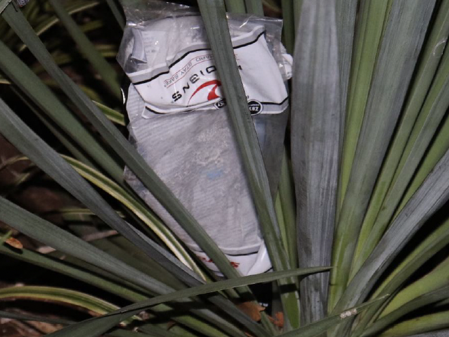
1. What is the range offset of the spot at [155, 114] behind the spot at [311, 222] in centimeters?
12.8 centimeters farther.
2. the camera and the spot at [350, 313] more than 200 centimeters apart?
No.
3. What's the depth of the spot at [430, 119] in this frame in centimeters?
81.5 centimeters from the camera.
4. How far is the white plastic wrapper at pixel [203, 120] from me, looking through this camera in centimeters?
It's roughly 89.3 centimeters from the lens.
5. What is the distance between the white plastic wrapper at pixel [203, 120] and the spot at [155, 114], measured point to point in centimeters?
I'd say 3.5 centimeters.
6. Any idea how far the spot at [311, 222] is from the spot at [350, 313] in centimeters?
8.4 centimeters or so.
